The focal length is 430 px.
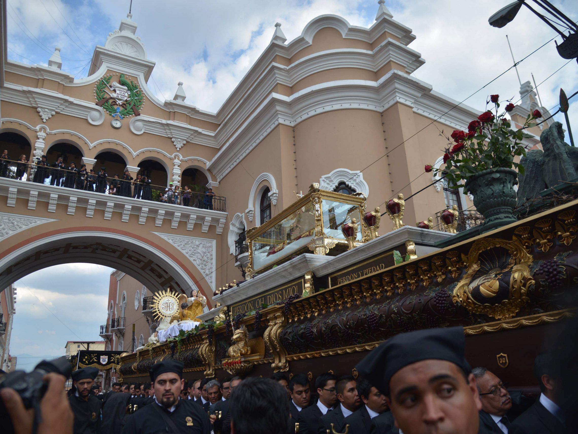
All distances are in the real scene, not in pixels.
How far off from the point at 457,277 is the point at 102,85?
1795cm

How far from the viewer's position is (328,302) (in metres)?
5.33

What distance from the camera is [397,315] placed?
4135 mm

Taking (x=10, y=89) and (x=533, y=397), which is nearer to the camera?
(x=533, y=397)

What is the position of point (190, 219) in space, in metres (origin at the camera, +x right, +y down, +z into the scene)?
(-4.02, 0.11, 17.38)

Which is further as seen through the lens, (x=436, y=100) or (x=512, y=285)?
(x=436, y=100)

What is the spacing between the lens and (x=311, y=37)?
48.0 ft

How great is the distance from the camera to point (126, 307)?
2994 cm

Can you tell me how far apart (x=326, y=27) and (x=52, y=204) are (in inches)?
452

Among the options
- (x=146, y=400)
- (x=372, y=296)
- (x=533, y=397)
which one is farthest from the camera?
(x=146, y=400)

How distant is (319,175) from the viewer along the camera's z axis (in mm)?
13088

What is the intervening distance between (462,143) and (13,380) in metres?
4.36

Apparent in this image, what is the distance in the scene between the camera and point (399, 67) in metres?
13.8

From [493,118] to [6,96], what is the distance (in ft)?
57.3

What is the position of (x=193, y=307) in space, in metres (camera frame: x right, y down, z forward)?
(-2.71, 2.57, 12.11)

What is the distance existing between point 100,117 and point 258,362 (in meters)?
14.5

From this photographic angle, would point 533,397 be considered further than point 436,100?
No

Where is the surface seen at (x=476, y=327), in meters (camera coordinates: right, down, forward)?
(1.54, 0.90, 3.51)

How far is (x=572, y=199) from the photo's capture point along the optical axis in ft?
12.1

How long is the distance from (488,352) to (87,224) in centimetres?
1542

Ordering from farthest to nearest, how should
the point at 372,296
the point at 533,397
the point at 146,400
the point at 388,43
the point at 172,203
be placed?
the point at 172,203, the point at 388,43, the point at 146,400, the point at 372,296, the point at 533,397

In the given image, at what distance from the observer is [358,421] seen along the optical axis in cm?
348

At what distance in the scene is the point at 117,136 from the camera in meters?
17.6
